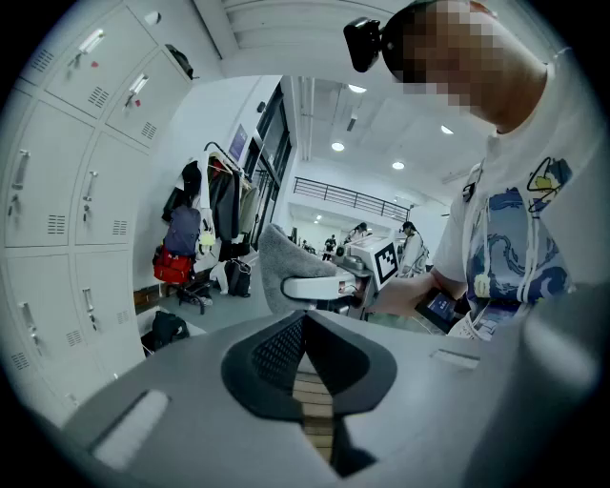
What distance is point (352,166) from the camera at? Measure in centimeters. Roughly 593.2 cm.
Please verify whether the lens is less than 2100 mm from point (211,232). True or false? True.
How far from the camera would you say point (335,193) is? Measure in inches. Somewhere near 238.0 in.
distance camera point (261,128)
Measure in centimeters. It's roughly 265.1 cm from the lens.
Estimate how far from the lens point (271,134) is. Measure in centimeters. 342.6 cm or so.
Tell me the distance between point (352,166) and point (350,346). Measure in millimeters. Roughly 7122 mm in a straight line.
